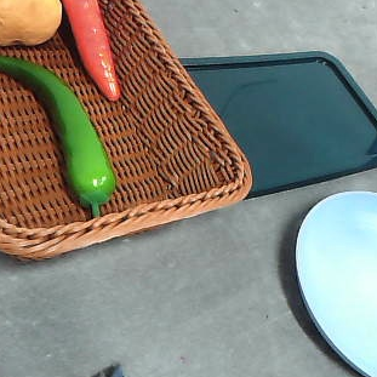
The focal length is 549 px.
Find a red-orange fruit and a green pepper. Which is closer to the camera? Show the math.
Red-orange fruit: pixel (93, 33), depth ≈ 44.0 cm
Green pepper: pixel (67, 123), depth ≈ 39.2 cm
Comparison: 39.2 < 44.0
Closer to the camera: green pepper
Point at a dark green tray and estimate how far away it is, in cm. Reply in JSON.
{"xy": [283, 118], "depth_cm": 55.1}
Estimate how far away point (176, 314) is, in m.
0.39
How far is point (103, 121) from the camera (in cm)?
44.1
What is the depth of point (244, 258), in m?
0.44
